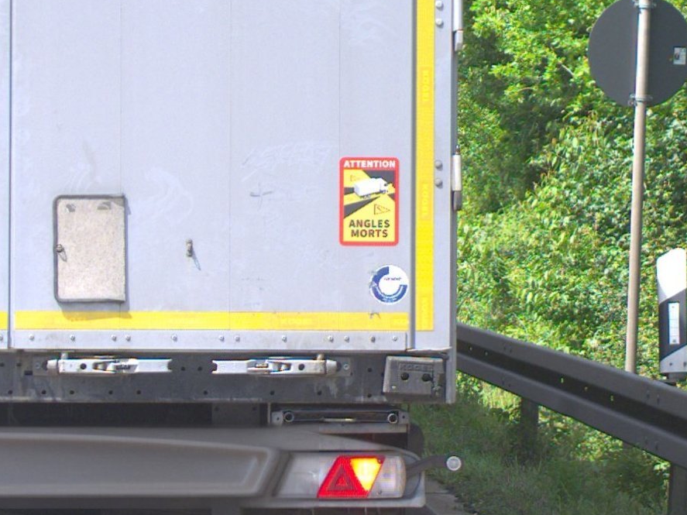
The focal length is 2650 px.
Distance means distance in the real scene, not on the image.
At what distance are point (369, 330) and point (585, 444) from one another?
773 centimetres

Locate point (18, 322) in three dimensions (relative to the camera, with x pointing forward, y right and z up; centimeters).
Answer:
(741, -91, -18)

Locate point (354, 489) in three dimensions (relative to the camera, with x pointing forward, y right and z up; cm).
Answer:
(769, 3, -67)

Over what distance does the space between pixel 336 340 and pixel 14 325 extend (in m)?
0.91

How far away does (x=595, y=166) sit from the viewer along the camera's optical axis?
80.4 ft

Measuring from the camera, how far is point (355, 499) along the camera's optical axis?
7658 mm

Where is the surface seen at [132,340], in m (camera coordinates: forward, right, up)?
(7.41, -0.59, -0.23)

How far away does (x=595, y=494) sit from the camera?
13193mm

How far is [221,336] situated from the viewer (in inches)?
294

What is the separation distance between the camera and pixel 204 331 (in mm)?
7458

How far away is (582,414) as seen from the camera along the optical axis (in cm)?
1332

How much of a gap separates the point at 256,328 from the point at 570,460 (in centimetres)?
757

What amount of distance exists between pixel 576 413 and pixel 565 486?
0.56m

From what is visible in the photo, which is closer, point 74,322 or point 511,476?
point 74,322

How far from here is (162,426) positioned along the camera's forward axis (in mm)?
11113

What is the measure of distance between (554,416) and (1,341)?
790 cm

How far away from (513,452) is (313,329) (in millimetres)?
8079

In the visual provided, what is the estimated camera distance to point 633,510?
12.8 m

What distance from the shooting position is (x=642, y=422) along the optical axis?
1178 centimetres
